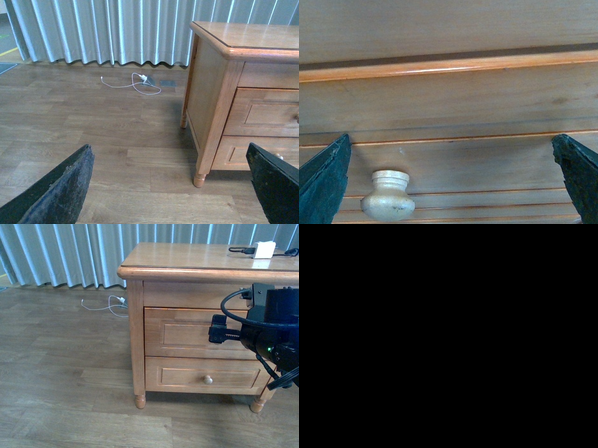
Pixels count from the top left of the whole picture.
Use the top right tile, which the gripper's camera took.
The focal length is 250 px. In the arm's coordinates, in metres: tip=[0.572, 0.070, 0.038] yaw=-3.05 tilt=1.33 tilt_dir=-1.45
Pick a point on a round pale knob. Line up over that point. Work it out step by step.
Round pale knob: pixel (388, 195)
Spot straight below the gripper: (447, 139)
Error right in the image ~ -0.028 m
Error up in the image ~ -0.010 m
Image right, in the arm's axes = (cos(yaw), sin(yaw)) = (cos(-3.05), sin(-3.05)) = (-0.996, -0.091)
Image up, in the arm's axes = (-sin(yaw), cos(yaw)) = (0.091, -0.996)
Move = error right * image right + error up * image up = -0.028 * (-0.996, -0.091) + (-0.010) * (0.091, -0.996) = (0.027, 0.013) m
Target = tip + move = (0.572, 0.070) + (0.027, 0.013) = (0.599, 0.083) m
Distance to move = sqrt(0.027**2 + 0.013**2) = 0.030 m
Already lined up (within 0.02 m)? 0.030 >= 0.02, so no
